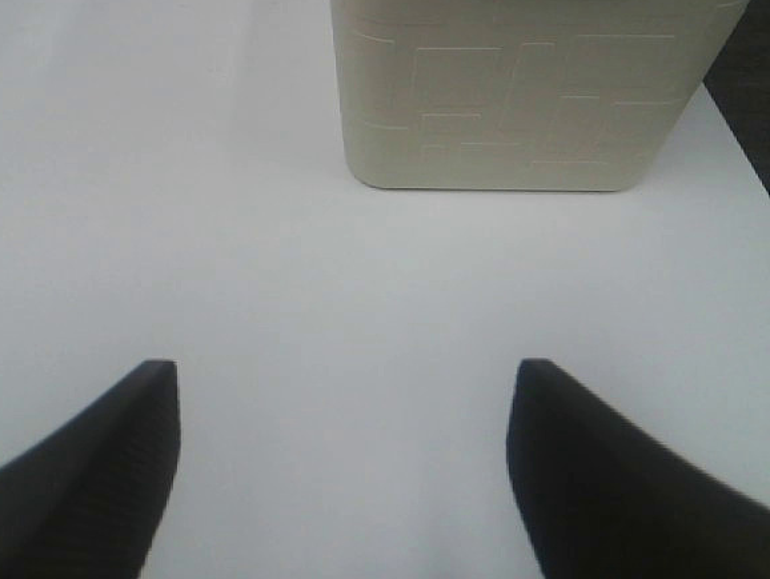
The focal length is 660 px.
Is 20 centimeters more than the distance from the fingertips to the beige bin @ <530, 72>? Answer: No
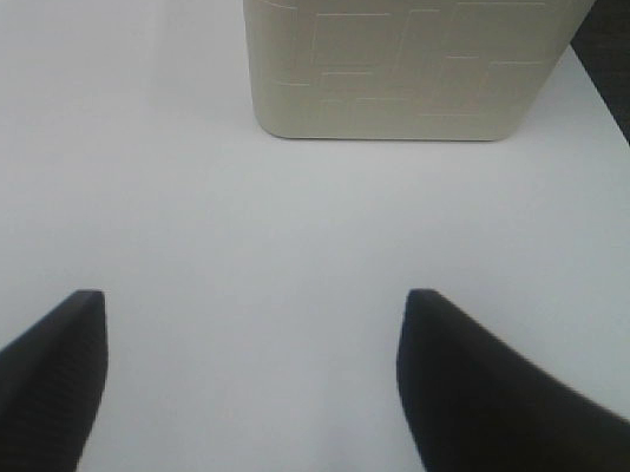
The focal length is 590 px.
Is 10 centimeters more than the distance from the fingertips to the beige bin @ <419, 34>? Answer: No
